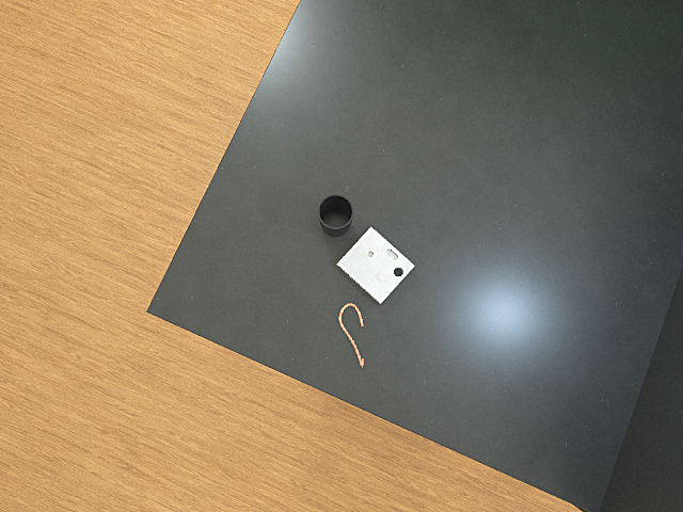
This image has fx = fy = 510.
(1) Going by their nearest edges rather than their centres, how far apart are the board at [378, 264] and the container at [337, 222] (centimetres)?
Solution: About 2.7 centimetres.
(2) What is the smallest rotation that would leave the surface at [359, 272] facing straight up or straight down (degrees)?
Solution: About 1 degree.
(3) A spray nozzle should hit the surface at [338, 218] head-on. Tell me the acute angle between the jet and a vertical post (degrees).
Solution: About 1 degree.
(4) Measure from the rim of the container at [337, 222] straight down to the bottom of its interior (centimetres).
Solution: About 9.0 centimetres.
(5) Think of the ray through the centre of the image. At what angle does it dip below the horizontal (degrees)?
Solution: About 82 degrees.
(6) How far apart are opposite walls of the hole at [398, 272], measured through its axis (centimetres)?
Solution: About 1.9 centimetres.
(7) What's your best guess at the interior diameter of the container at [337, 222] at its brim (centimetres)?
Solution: About 5.7 centimetres.
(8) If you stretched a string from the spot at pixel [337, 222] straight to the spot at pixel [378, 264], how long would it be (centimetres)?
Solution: About 11.3 centimetres.
